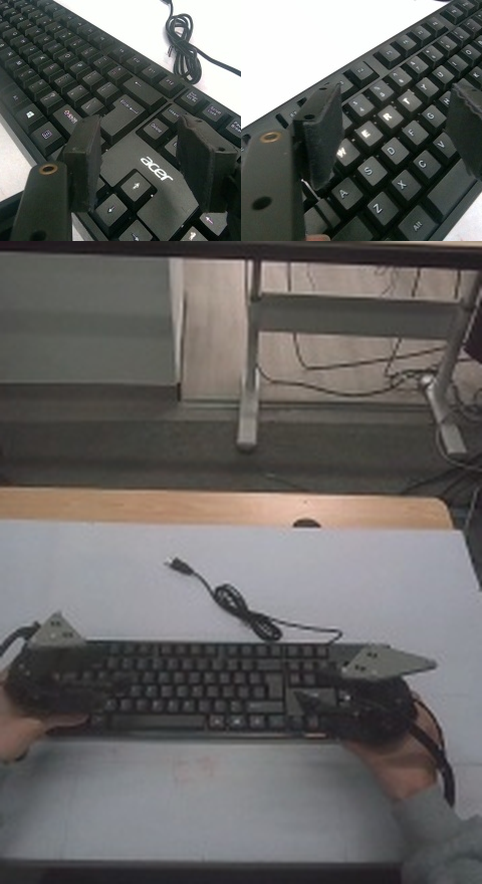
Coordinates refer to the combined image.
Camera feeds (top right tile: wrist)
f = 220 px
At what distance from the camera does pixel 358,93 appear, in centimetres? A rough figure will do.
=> The depth is 15 cm.
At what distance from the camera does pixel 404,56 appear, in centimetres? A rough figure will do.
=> The depth is 17 cm.
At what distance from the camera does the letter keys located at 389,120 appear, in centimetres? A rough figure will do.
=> The depth is 14 cm.
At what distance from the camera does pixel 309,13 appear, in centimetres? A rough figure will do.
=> The depth is 22 cm.
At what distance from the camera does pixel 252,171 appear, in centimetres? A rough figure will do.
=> The depth is 7 cm.
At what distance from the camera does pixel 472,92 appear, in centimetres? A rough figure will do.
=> The depth is 9 cm.
